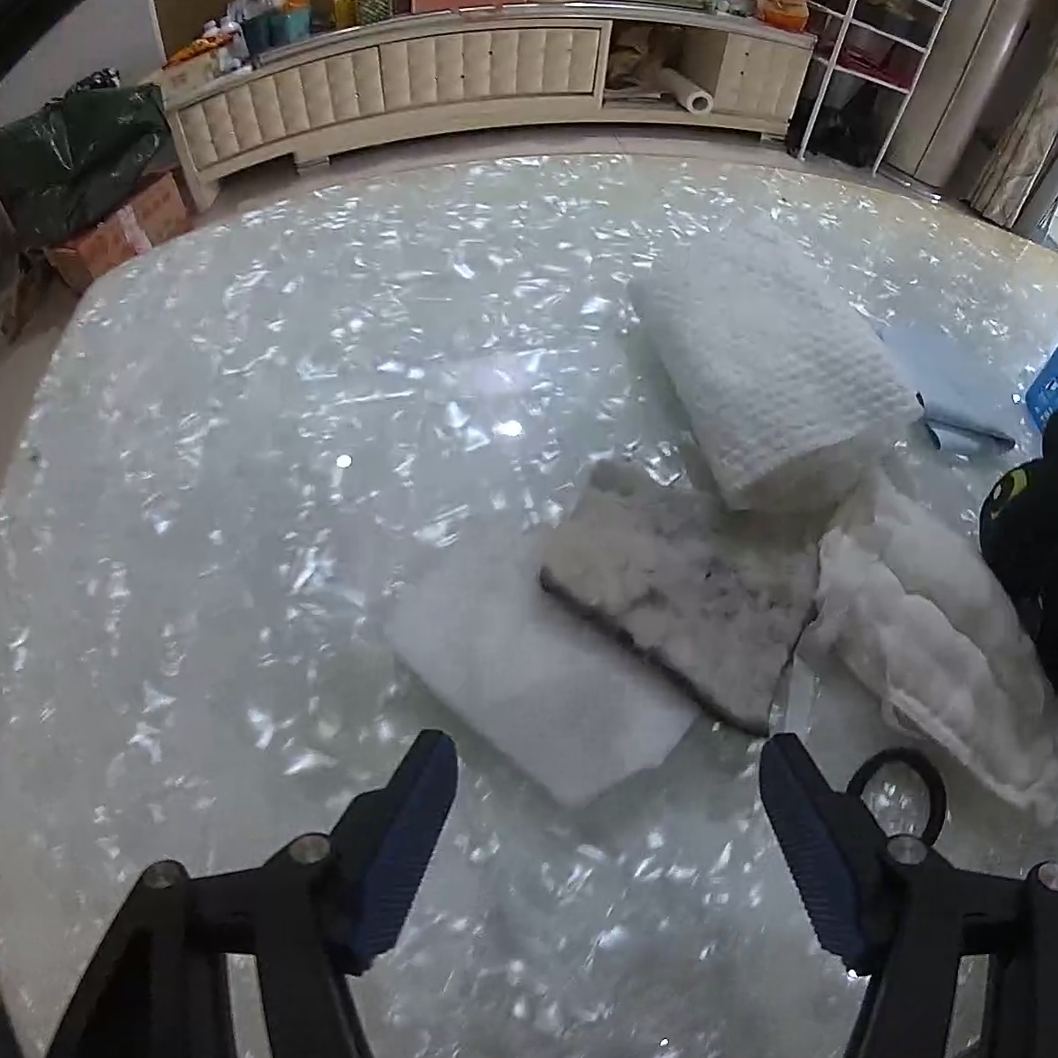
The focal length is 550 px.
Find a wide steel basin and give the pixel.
The camera can't see the wide steel basin from here.
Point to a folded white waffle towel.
x=767, y=374
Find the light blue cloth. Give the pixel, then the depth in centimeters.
x=958, y=384, 26 cm
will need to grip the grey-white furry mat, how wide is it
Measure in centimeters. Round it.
My estimate is 10 cm.
